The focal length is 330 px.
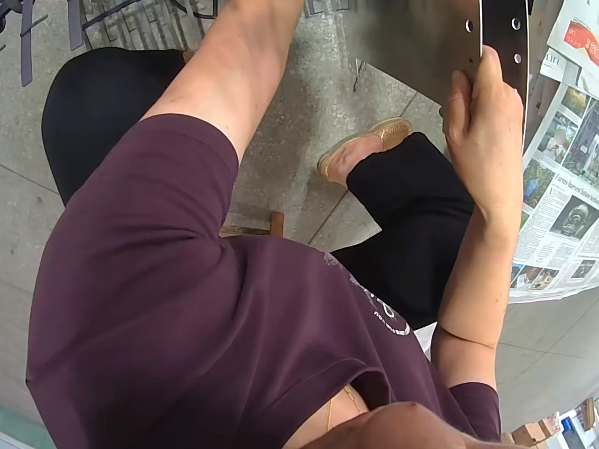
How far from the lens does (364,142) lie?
2.260 ft

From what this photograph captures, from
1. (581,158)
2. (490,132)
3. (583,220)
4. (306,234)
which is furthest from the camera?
(306,234)

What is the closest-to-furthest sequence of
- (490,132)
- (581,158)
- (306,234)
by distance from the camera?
1. (490,132)
2. (581,158)
3. (306,234)

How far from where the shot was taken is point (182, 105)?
0.18 metres

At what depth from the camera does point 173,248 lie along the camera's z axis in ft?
0.46

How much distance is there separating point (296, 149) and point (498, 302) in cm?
57.0

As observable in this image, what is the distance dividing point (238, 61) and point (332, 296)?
0.19 metres

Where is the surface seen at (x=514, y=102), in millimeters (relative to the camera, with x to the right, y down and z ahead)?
(159, -91, 191)

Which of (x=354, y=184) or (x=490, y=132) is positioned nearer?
(x=490, y=132)

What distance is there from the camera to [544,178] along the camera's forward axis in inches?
17.82

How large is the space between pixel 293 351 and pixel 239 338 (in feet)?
0.14

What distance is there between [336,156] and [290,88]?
0.18 metres

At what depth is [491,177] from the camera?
0.695 feet

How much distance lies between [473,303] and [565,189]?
397 mm

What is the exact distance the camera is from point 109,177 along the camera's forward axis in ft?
0.48

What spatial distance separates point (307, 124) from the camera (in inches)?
28.14

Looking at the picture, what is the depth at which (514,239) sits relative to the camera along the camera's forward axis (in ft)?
0.80

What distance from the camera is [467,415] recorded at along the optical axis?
0.24 metres

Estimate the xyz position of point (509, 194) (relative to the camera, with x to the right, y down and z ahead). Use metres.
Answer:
(0.164, -0.023, 0.216)

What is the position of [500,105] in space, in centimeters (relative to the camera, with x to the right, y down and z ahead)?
(14.2, -8.5, 18.8)

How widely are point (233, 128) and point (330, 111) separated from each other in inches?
21.63

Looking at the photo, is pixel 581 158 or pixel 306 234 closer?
pixel 581 158
